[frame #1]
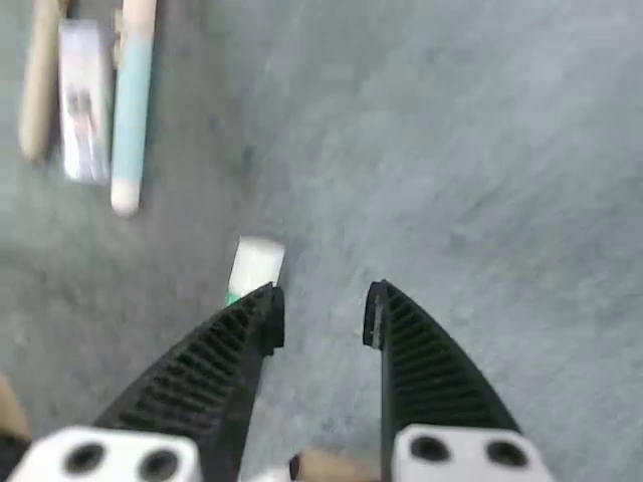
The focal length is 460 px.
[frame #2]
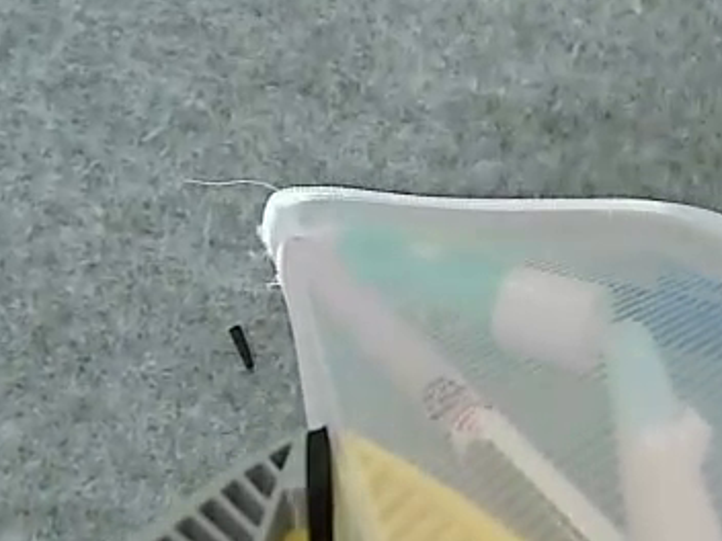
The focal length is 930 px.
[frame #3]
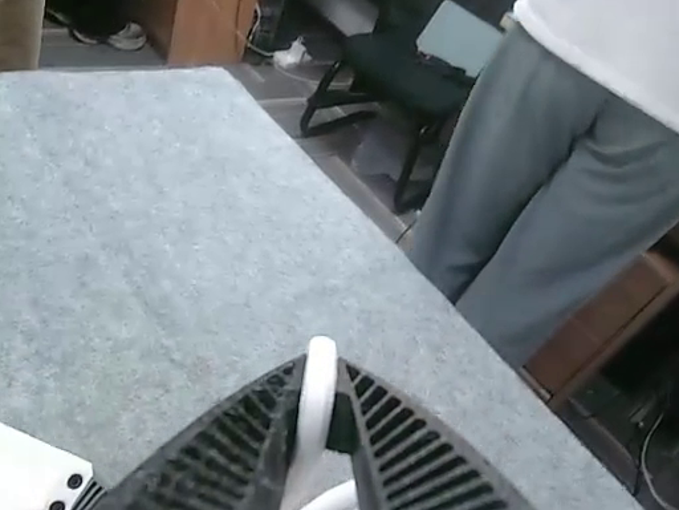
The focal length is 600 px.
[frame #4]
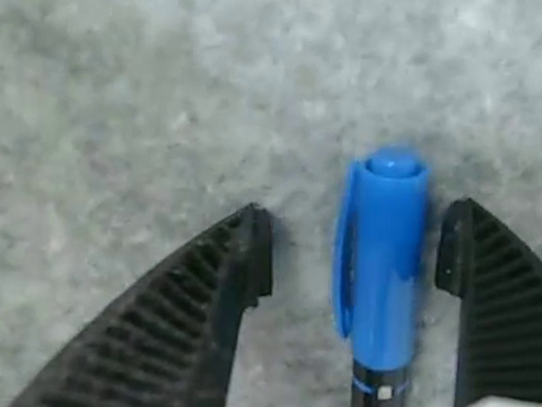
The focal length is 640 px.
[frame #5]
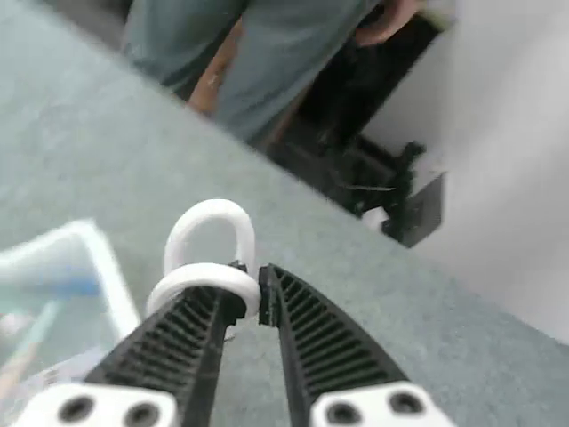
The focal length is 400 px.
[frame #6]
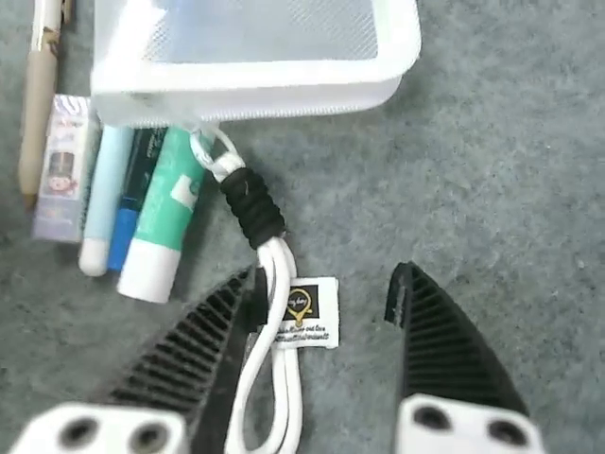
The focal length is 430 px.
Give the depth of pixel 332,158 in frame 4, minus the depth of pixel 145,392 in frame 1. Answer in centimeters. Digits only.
3
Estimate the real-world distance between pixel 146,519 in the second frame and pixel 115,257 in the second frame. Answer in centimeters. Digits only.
7
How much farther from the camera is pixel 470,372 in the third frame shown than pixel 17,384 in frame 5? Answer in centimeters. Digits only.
24
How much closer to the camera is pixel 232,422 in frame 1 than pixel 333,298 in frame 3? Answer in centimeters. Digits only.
47
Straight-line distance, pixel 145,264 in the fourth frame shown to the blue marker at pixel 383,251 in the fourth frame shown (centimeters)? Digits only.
5
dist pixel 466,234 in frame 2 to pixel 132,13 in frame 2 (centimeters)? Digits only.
10
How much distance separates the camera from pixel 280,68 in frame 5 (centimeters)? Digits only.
81
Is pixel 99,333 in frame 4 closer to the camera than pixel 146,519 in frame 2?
Yes
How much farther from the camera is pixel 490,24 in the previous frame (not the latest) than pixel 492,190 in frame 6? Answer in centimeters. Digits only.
112
